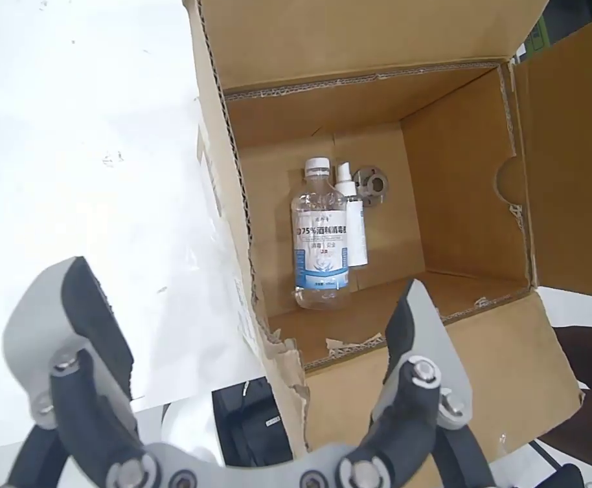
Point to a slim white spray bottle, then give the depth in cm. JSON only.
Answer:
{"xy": [353, 225], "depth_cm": 38.0}

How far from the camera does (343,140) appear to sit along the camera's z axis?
42.5 centimetres

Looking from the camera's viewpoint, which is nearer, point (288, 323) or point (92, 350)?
point (92, 350)

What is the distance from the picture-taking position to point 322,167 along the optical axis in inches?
14.63

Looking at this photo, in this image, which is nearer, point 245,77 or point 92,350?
point 92,350

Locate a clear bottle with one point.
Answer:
(319, 235)

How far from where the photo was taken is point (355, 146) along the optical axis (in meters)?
0.43

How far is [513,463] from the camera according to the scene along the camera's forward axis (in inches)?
56.00

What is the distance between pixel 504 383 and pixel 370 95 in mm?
299

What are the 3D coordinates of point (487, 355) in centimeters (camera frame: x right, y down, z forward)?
(17.6, 10.3, 29.7)

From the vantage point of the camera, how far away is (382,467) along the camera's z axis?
5.9 centimetres

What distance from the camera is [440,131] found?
39.9 centimetres

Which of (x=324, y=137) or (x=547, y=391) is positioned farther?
(x=324, y=137)

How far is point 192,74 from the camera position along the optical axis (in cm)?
37.4

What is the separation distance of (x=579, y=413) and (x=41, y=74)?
46.03 inches

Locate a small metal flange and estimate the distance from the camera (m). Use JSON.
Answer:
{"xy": [370, 184], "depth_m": 0.419}

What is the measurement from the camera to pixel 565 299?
1.53 m

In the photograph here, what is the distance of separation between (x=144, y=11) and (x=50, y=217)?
269 mm

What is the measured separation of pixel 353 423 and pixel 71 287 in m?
0.24

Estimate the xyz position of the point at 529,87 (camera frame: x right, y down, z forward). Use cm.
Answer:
(21.1, -14.2, 30.4)
